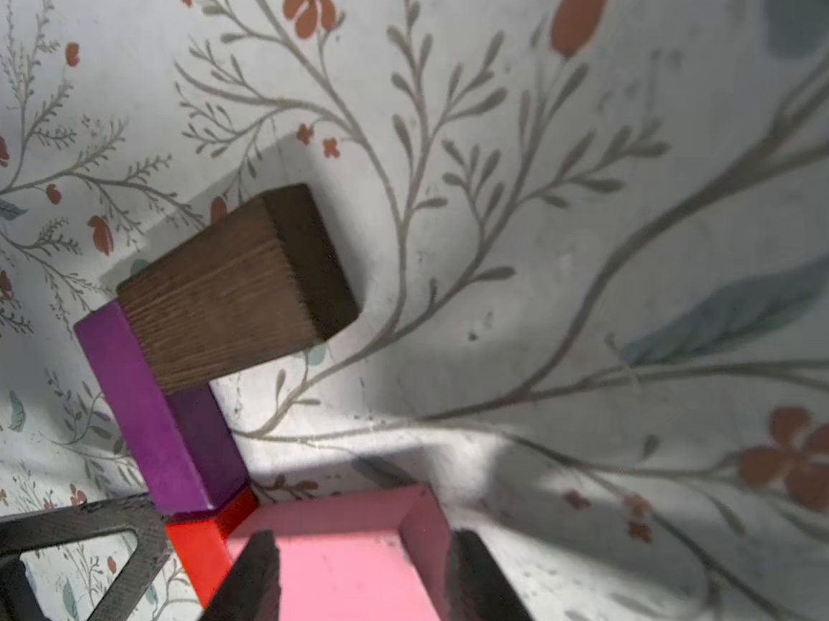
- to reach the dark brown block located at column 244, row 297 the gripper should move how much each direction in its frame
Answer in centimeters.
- Left: 2.5 centimetres, up: 4.3 centimetres, forward: 2.0 centimetres
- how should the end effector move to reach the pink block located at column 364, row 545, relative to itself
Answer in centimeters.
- Left: 0.2 centimetres, up: 0.0 centimetres, forward: 0.2 centimetres
